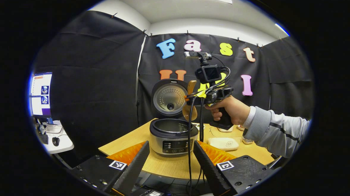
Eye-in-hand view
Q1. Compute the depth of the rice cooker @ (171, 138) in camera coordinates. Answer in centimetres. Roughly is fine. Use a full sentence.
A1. From the viewpoint of this photo, the rice cooker @ (171, 138) is 33 cm away.

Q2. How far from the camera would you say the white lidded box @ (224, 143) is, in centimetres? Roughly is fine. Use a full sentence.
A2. Seen from the camera, the white lidded box @ (224, 143) lies at a depth of 40 cm.

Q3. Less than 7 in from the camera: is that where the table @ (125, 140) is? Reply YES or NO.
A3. NO.

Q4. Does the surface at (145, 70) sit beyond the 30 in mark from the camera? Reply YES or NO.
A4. YES.

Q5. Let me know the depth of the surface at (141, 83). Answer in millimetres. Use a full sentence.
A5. The surface at (141, 83) lies at roughly 1124 mm from the camera.

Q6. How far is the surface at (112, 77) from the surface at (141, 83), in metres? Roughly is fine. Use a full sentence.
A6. distance from the surface at (112, 77) to the surface at (141, 83) is roughly 0.39 m

